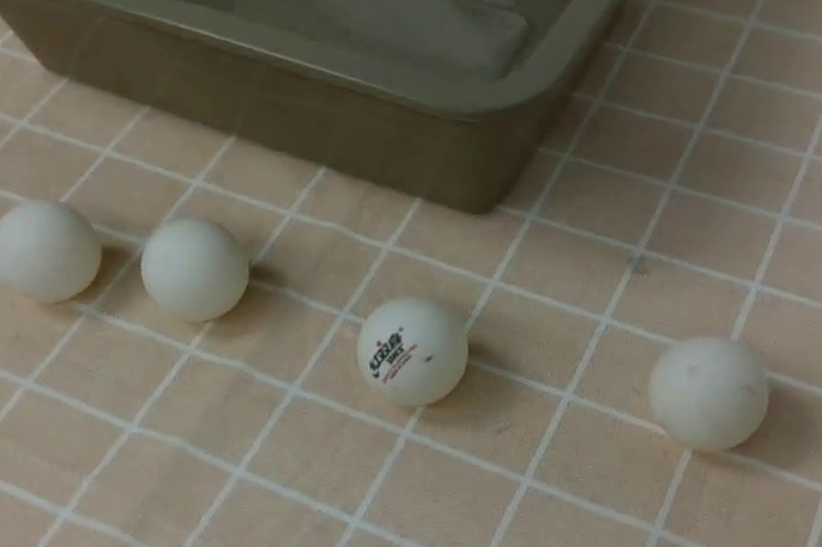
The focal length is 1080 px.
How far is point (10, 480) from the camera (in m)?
0.395
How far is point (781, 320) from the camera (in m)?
0.420
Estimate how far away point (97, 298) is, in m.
0.443
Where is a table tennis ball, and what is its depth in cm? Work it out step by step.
Location: (712, 374)
Endpoints: (650, 394), (767, 394)
Size in the image = 767 - 650 = 117 px
True size ~ 3.8 cm
Distance from the camera = focal length * true size / size in the image = 1080 * 3.8 / 117 = 35.1 cm
